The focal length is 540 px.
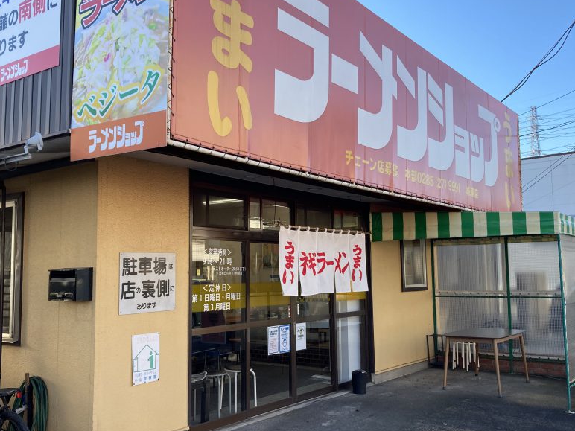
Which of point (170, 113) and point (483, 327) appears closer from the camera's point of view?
point (170, 113)

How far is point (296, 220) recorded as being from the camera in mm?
8067

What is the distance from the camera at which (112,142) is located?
14.9ft

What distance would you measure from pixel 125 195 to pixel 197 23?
199 cm

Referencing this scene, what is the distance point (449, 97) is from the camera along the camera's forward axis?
9391 mm

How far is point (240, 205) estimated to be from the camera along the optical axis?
716cm

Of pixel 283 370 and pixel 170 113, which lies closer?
pixel 170 113

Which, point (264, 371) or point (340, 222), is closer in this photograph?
point (264, 371)

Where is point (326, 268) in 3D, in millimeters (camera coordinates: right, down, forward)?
(568, 767, 7901)

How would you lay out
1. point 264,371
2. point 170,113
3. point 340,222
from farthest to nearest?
1. point 340,222
2. point 264,371
3. point 170,113

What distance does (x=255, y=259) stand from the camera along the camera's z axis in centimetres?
730

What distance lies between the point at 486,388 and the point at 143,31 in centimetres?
801

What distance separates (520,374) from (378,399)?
366 centimetres

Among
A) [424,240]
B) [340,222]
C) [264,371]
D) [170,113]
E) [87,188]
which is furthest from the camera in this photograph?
[424,240]

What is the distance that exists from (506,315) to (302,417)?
17.0 feet

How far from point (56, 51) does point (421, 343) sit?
342 inches

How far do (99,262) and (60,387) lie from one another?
1355 millimetres

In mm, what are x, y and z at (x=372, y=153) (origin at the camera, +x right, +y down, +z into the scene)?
(1083, -794, 6953)

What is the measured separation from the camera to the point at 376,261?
9772mm

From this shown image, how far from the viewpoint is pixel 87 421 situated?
519 cm

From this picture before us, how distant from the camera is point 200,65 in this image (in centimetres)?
461

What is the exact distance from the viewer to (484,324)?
422 inches

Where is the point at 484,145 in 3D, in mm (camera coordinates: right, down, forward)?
(3894, -1386, 10753)
